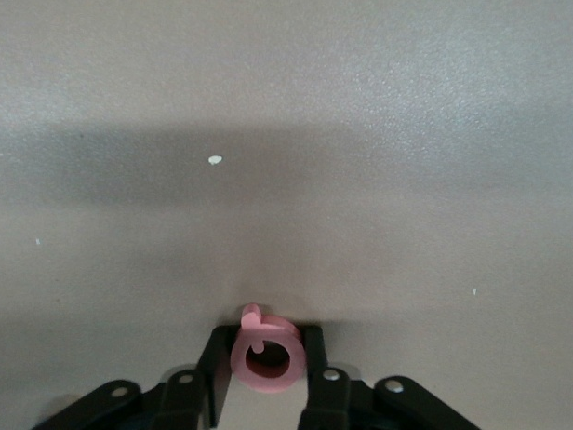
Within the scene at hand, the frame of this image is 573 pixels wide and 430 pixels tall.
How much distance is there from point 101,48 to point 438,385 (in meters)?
0.20

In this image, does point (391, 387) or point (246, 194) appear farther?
point (246, 194)

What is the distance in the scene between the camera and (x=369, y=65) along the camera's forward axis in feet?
0.43

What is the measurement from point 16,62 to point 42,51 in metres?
0.01

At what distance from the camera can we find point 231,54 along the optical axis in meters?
0.13

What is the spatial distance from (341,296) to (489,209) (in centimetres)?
6.9

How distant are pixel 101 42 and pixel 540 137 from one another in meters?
0.17

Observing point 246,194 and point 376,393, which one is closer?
point 376,393

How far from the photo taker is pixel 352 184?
0.461 ft

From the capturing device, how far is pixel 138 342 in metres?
0.16

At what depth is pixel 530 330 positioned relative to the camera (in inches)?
6.04

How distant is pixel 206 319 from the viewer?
6.08 inches

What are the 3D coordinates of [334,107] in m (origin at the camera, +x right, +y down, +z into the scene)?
(0.018, -0.040, 0.134)

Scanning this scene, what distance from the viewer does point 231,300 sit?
5.99 inches

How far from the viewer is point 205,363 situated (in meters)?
0.13

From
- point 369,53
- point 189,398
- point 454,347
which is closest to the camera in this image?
point 189,398

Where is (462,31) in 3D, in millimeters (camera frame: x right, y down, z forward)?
(63, -66, 128)

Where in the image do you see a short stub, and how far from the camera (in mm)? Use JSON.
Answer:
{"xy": [264, 356], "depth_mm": 154}
